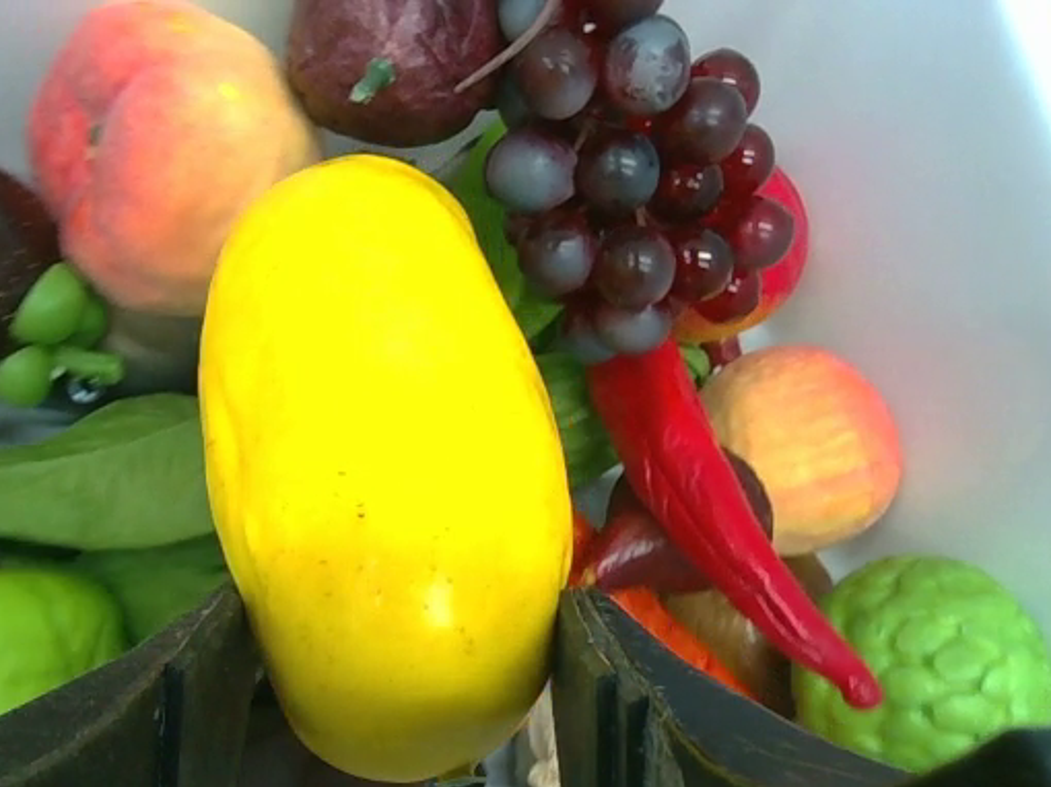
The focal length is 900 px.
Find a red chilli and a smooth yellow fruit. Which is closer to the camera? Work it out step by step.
Red chilli: at (703, 495), depth ≈ 24.1 cm
Smooth yellow fruit: at (384, 454), depth ≈ 12.9 cm
Compare the depths: 12.9 < 24.1
Closer to the camera: smooth yellow fruit
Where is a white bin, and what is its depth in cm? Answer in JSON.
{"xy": [1002, 310], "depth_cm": 26.0}
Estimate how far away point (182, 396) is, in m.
0.263
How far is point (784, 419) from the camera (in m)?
0.286
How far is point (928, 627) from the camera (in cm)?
25.6
